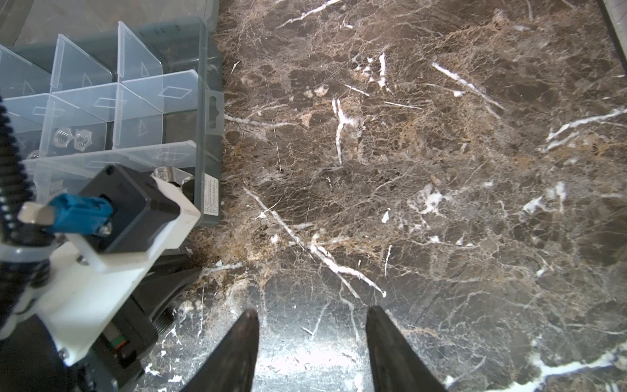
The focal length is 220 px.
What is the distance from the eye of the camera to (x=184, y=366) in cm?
21.1

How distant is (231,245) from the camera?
0.23 m

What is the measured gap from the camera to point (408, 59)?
24.4 centimetres

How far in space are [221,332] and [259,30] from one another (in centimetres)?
31.9

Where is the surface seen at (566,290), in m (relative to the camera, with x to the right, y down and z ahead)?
(0.221, 0.079, 0.192)

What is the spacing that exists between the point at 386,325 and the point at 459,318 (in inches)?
6.61

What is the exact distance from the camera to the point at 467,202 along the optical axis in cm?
21.3

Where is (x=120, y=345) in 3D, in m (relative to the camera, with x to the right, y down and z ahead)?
(-0.112, 0.082, 0.127)

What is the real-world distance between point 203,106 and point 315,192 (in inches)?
5.10

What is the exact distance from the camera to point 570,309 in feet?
0.62

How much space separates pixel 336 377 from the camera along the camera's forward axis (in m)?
0.20

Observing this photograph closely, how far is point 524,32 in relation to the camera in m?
0.24

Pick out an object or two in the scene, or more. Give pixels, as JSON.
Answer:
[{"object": "clear divider", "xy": [136, 112]}]

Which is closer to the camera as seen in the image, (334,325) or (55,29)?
(334,325)

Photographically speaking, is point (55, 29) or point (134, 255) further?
point (55, 29)

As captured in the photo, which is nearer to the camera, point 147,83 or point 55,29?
point 147,83

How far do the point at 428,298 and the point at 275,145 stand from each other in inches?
8.12

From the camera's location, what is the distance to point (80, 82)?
0.775ft
